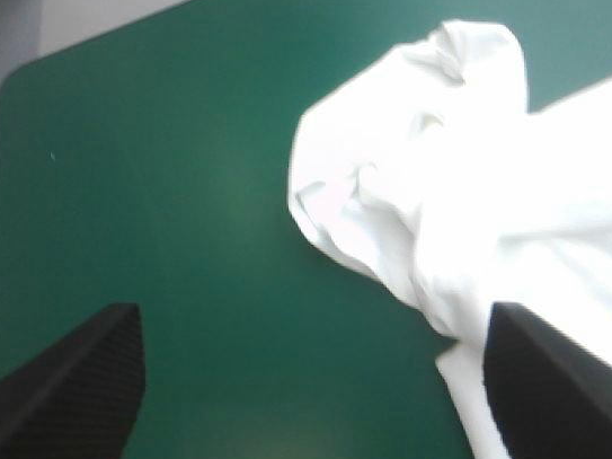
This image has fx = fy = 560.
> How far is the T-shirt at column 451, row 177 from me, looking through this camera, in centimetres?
Around 36.5 cm.
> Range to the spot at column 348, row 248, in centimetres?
Close to 36.0 cm.
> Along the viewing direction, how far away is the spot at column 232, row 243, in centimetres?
I'd say 42.0 cm.
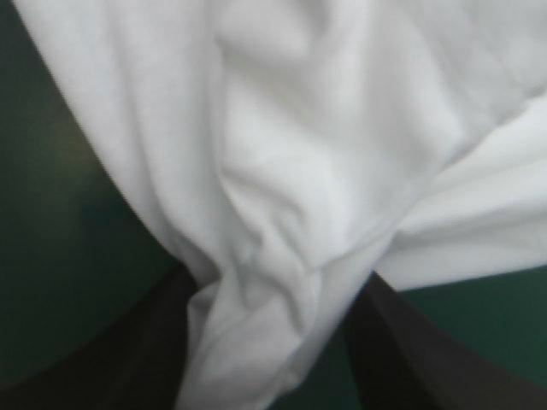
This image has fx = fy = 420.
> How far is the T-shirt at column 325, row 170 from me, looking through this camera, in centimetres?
Around 10.1 cm.
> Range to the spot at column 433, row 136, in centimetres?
Close to 9.9 cm.
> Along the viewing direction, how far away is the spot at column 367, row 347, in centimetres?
I'd say 9.8 cm.
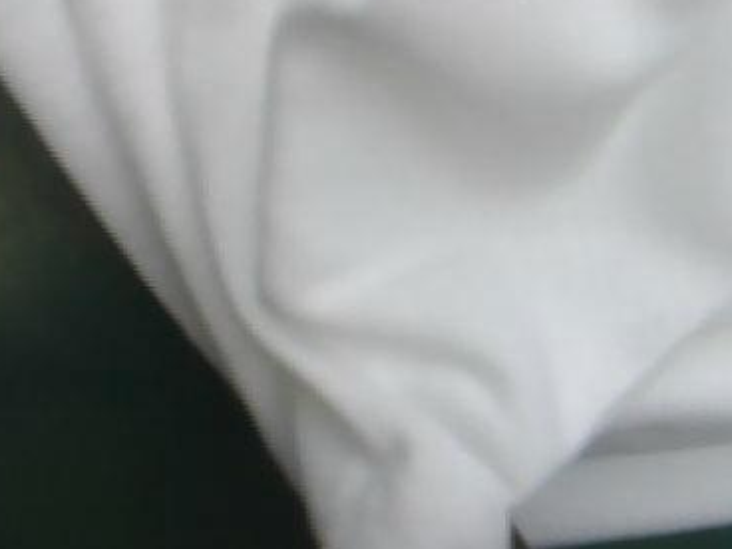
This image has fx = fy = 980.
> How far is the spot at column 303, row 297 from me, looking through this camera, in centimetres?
Around 11.3 cm.
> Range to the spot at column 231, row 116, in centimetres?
Close to 11.0 cm.
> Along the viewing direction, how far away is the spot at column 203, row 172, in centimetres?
I'd say 11.1 cm.
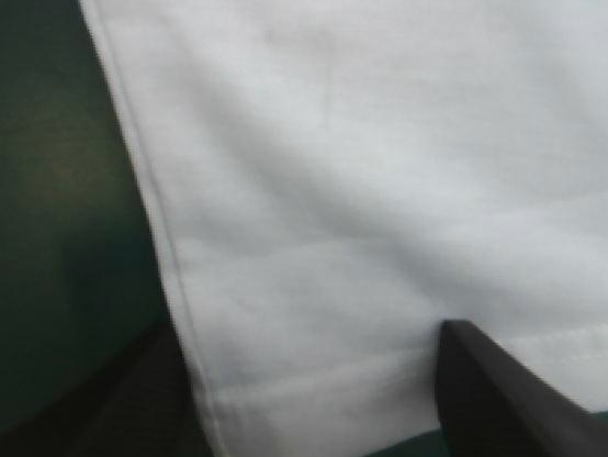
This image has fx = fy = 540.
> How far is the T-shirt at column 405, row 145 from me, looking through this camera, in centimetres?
Around 10.6 cm.
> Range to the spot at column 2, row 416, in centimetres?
Close to 12.4 cm.
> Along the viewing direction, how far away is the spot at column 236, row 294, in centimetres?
I'd say 11.0 cm.
